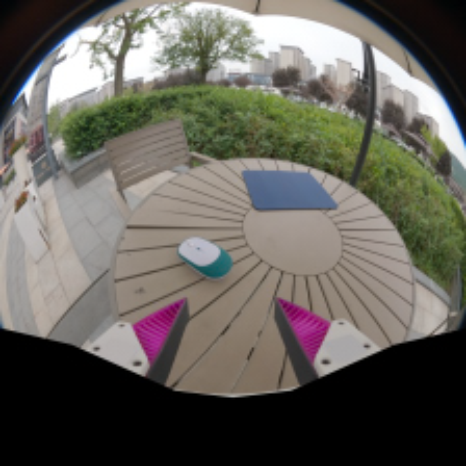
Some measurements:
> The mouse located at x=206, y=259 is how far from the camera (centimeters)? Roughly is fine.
29 centimetres
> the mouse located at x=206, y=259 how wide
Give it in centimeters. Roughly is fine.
5 centimetres
